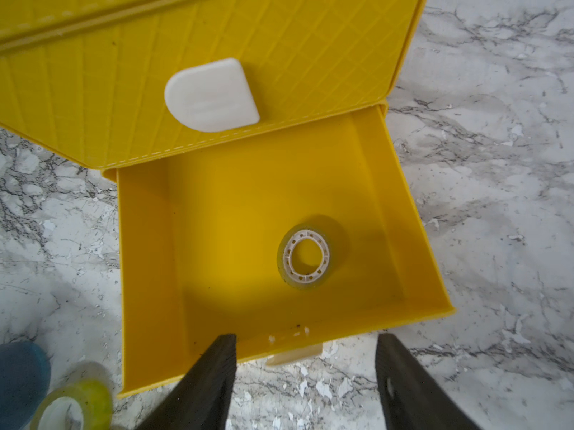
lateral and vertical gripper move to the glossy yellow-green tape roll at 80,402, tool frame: 15.7 cm to the left; 10.2 cm down.
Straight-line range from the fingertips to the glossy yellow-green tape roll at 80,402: 19.1 cm.
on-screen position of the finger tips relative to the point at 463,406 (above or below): Above.
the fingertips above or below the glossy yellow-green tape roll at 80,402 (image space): Above.
